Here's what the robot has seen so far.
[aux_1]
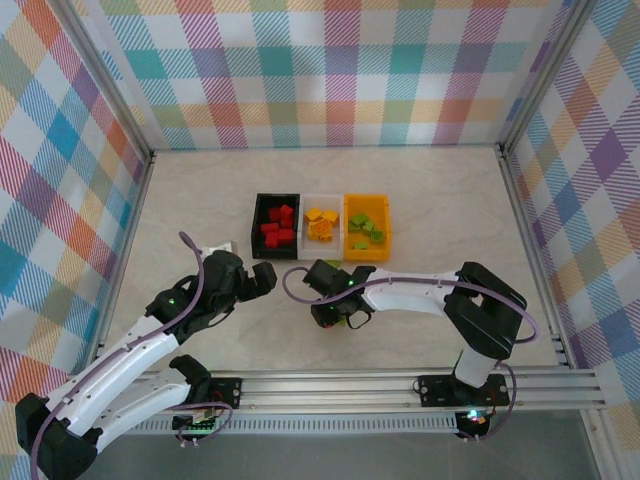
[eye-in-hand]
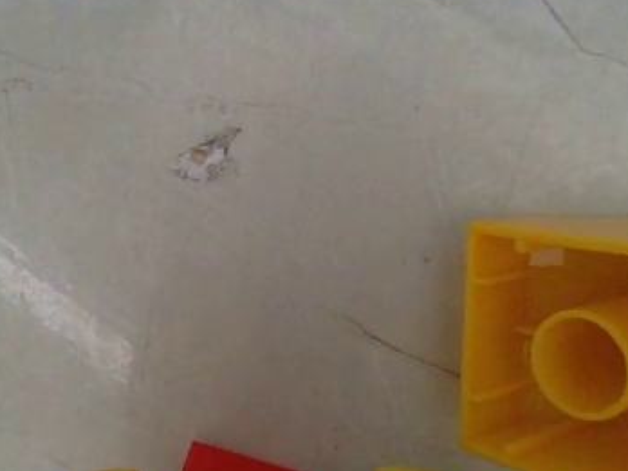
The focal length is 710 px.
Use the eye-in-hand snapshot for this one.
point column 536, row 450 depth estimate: 0.094 metres
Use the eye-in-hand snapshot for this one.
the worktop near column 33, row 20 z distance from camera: 0.102 metres
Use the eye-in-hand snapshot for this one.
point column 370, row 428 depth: 0.109 metres
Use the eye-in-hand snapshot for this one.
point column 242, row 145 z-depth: 0.104 metres
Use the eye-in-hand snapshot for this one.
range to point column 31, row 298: 0.109 metres
